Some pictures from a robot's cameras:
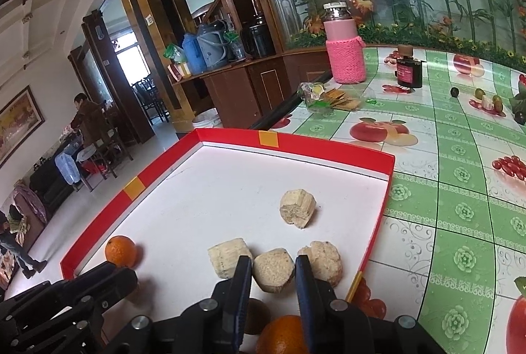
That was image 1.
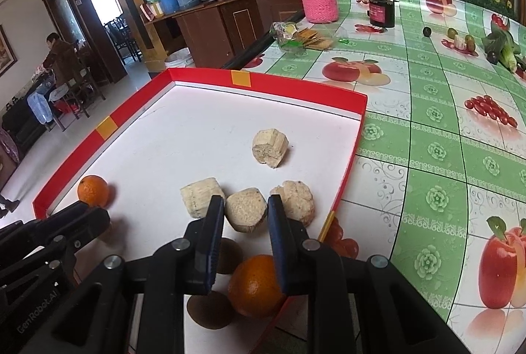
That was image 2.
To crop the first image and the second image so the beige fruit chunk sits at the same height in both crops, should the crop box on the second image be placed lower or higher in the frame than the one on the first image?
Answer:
higher
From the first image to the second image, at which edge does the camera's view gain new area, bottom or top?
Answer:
bottom
